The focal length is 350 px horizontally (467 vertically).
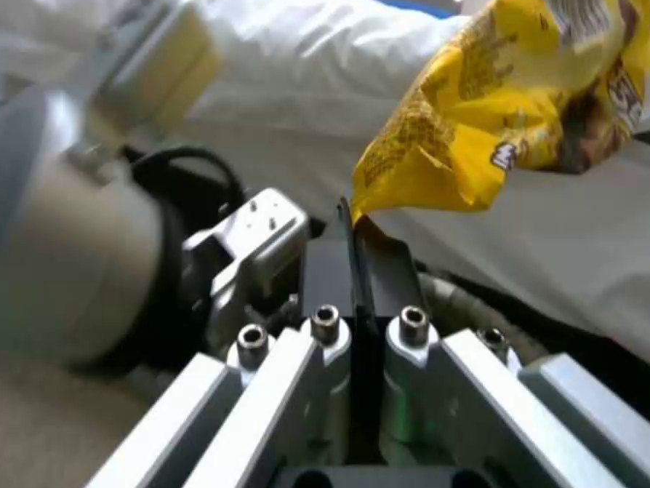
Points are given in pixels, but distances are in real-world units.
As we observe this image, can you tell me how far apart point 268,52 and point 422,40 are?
0.597 ft

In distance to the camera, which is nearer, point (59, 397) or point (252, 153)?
point (252, 153)

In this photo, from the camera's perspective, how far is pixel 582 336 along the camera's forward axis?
50.4cm

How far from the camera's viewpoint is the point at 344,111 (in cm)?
42.9

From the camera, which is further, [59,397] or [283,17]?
[59,397]

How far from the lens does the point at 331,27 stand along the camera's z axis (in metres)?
0.413

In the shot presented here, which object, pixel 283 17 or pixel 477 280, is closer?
pixel 283 17

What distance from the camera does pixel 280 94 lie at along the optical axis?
41.7 cm

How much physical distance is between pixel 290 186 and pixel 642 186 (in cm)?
46.4

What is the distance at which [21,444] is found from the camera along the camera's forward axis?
46.4 centimetres

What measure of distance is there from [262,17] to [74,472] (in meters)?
0.496

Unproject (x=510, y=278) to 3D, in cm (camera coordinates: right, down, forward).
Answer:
(25.3, 3.5, 48.2)

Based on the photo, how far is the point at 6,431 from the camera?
18.51 inches

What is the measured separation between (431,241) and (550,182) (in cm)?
16.2

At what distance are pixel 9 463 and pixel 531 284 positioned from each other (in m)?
0.697

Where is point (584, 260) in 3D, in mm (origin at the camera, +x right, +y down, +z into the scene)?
(345, 17, 466)

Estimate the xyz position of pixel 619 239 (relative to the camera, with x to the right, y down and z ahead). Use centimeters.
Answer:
(38.8, -0.4, 46.1)

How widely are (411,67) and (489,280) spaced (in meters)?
0.242

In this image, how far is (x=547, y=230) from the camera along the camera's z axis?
0.469m

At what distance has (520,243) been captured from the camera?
1.555 feet

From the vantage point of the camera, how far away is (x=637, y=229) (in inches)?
18.09
